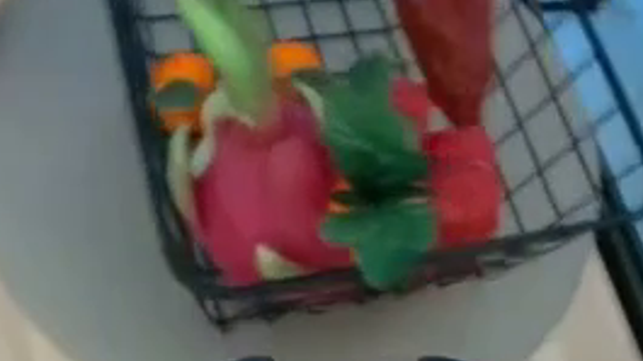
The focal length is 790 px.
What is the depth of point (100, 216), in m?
0.44
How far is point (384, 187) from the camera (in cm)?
30.5
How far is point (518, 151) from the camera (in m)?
0.50
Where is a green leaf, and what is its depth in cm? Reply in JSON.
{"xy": [387, 231], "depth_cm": 26.8}
